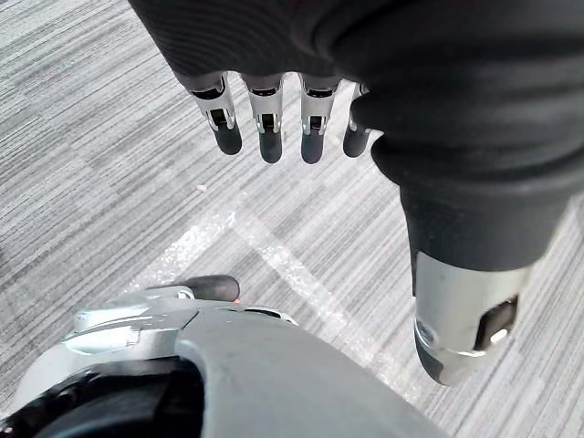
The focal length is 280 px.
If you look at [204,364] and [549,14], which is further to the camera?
[204,364]

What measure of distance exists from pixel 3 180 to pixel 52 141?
0.105 m

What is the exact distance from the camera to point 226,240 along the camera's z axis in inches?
21.83

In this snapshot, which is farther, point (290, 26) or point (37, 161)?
point (37, 161)

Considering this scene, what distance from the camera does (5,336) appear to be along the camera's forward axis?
450 millimetres

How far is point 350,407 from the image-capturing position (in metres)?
0.078

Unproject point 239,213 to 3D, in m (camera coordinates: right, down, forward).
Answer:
(-0.125, -0.027, 0.569)

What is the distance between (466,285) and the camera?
7.1 cm

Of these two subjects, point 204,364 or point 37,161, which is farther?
point 37,161

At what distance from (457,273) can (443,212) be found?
18 millimetres

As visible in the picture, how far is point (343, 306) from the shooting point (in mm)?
606

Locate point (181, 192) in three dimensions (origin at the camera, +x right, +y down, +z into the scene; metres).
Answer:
(-0.235, -0.068, 0.546)

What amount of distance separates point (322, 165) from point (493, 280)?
591 millimetres

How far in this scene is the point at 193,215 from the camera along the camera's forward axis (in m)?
0.545

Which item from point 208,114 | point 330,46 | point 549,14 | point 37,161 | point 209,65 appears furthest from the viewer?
point 37,161

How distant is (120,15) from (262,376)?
2.584ft

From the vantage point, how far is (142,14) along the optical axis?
2.90 inches

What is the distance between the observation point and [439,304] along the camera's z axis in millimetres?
79

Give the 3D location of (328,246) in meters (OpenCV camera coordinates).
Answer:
(0.064, 0.044, 0.613)

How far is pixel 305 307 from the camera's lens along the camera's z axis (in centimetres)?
58.1

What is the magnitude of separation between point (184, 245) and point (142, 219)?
0.091 meters

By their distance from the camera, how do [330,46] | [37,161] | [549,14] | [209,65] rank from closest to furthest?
[549,14] → [330,46] → [209,65] → [37,161]

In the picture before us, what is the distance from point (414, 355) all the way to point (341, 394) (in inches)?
26.31
